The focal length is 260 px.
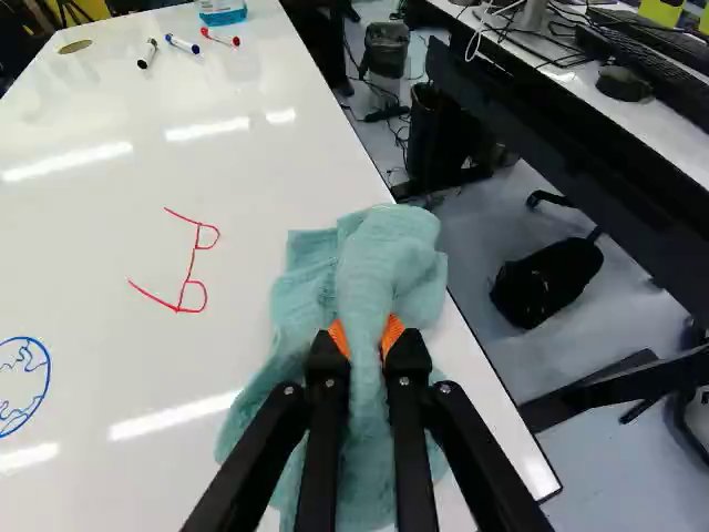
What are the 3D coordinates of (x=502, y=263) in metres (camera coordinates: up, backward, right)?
(0.066, -1.213, 0.628)

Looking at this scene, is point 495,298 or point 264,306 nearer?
point 264,306

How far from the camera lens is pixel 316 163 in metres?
0.342

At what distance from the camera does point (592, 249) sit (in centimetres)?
95.0

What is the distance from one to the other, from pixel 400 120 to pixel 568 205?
1207 millimetres

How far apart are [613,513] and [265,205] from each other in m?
1.235

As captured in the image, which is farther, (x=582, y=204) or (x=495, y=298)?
(x=495, y=298)

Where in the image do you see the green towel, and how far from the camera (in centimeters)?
(388,261), 17.6 centimeters

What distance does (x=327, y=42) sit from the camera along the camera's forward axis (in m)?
1.819

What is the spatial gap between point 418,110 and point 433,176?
0.343 meters

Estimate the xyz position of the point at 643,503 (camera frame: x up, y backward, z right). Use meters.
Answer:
(-0.685, -0.751, 0.840)

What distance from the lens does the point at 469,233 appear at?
4.289 ft

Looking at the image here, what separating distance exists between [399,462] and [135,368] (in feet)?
0.745

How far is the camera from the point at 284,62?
497 mm

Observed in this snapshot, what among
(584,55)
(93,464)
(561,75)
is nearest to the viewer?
(93,464)

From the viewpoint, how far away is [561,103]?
1.528 feet

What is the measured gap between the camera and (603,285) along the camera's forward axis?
3.784ft

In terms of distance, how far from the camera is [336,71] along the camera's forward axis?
197.5 cm

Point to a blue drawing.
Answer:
[43,382]
